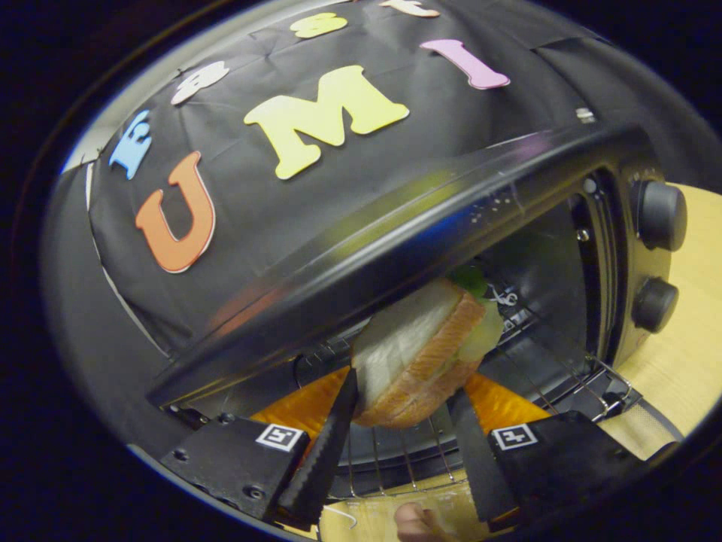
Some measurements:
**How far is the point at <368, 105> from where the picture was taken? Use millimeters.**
around 445 mm

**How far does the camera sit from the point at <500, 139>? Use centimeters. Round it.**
around 47 cm

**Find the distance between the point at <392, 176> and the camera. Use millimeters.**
around 485 mm

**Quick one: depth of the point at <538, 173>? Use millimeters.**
around 57 mm

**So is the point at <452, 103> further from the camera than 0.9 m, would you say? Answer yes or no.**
no

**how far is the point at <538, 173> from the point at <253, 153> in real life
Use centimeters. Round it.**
around 59 cm

